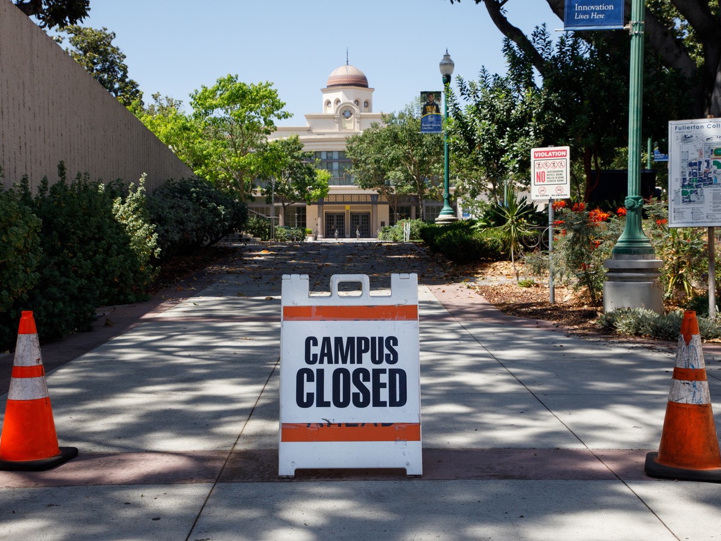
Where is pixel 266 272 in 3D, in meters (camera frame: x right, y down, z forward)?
(-2.27, 0.06, 16.79)

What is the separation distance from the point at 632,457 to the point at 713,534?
1.08 metres

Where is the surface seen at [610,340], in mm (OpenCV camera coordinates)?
(3073, 859, 8562)

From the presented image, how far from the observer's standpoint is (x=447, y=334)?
29.2 ft

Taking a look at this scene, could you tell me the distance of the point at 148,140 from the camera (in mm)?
19815

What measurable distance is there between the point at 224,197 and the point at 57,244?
12662mm

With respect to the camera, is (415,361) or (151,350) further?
(151,350)

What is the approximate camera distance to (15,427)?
163 inches

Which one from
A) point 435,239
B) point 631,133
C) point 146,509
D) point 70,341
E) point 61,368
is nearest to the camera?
point 146,509

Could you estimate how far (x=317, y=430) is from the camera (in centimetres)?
404

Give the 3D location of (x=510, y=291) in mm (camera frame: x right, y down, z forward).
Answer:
(2888, 401, 13389)

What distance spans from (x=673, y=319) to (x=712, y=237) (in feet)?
3.88

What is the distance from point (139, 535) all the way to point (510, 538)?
1742mm

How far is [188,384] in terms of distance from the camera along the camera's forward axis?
6.28m

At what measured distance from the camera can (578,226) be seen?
35.8 feet

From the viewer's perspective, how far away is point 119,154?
16660mm

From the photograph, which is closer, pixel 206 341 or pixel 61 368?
pixel 61 368

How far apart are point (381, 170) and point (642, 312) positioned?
144 ft

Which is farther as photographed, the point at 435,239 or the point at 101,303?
the point at 435,239

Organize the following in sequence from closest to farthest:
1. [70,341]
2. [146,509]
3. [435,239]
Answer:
[146,509], [70,341], [435,239]

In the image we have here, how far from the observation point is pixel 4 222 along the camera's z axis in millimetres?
7349

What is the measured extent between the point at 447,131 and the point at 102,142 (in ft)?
31.7

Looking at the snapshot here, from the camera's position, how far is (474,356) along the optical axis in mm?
7529
